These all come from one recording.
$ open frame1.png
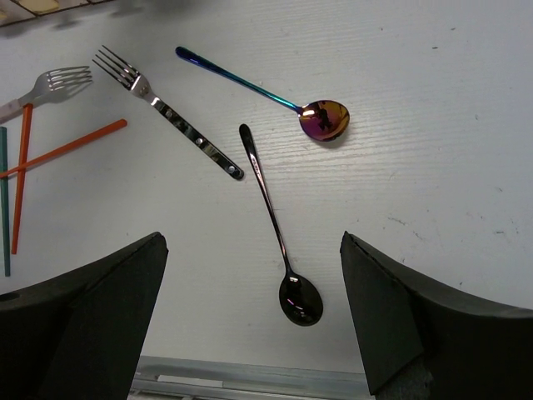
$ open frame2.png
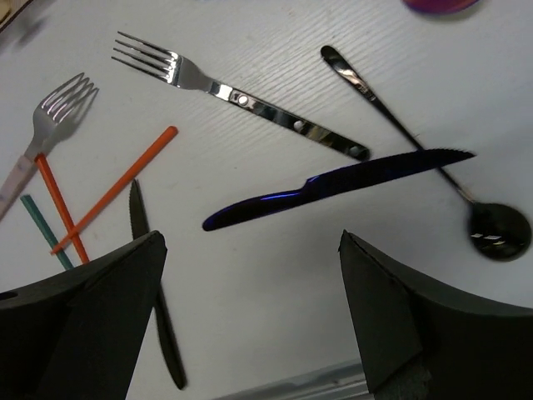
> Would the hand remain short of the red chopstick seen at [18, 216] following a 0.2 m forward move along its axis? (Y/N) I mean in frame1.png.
N
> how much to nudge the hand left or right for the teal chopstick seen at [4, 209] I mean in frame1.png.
left: 0.324 m
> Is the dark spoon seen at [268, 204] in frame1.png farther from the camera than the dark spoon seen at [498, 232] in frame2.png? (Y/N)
Y
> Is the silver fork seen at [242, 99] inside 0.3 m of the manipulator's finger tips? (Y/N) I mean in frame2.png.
Y
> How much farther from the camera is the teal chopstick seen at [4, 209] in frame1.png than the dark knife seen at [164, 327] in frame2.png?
0.081 m
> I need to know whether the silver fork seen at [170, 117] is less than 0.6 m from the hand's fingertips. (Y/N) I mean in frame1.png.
Y
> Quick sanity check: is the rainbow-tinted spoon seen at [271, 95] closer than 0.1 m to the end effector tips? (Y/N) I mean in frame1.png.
N
